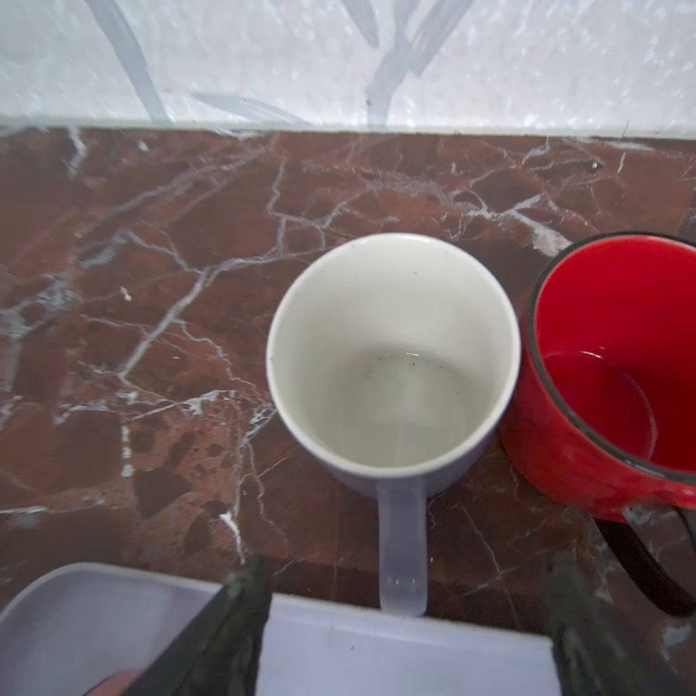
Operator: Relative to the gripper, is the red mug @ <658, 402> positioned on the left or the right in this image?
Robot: Right
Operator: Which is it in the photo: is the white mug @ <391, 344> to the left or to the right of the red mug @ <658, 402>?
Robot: Left
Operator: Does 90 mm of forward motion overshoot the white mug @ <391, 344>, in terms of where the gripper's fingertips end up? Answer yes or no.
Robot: No
